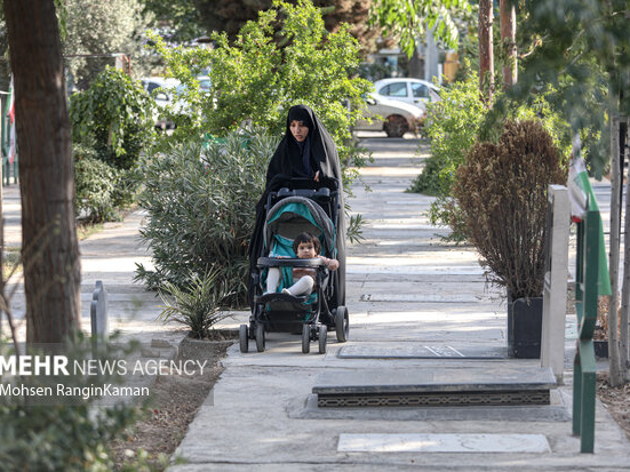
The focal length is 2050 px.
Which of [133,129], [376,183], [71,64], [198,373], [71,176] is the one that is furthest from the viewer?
[71,64]

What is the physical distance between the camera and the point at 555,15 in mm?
10399

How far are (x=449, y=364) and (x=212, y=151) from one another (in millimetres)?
6239

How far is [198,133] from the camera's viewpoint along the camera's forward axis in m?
25.6

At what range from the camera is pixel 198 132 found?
25.7 metres

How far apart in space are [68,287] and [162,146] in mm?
15041

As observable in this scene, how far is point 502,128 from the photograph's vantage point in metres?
16.0

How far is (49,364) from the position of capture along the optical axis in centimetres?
895

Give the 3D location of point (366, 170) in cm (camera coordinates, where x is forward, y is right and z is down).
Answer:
(5344, 134, -170)

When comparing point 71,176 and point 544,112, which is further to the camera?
point 544,112

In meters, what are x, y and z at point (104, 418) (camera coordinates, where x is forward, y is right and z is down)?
(8.16, -0.84, 0.73)

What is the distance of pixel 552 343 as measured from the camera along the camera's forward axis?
45.3ft

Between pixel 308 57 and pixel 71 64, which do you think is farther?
pixel 71 64

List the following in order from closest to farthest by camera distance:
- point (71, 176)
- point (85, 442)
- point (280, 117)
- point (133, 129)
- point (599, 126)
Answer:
point (85, 442)
point (71, 176)
point (599, 126)
point (280, 117)
point (133, 129)

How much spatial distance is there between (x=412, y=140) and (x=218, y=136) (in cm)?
4765

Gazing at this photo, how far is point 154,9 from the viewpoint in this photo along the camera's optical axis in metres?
73.0

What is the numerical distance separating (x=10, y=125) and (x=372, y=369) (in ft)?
89.2

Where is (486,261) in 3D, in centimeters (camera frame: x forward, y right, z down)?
(1639, 137, 20)

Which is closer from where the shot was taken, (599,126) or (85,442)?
(85,442)

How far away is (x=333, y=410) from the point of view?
12531mm

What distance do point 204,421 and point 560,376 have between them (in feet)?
9.35

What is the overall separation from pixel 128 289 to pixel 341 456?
10.9 m

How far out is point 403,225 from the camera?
32.8 meters
